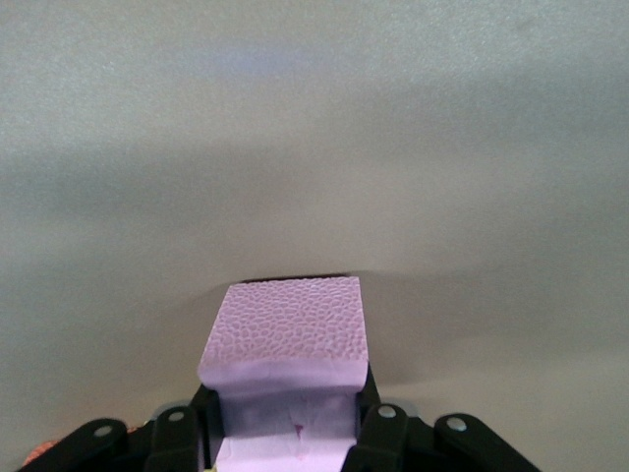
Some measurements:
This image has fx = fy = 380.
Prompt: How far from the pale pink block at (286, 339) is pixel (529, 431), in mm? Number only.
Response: 181

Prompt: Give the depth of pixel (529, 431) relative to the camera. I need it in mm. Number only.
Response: 222

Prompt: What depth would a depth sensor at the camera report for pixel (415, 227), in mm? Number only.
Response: 177

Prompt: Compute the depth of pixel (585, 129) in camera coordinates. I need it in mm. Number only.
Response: 164

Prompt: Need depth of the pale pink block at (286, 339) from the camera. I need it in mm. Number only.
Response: 133

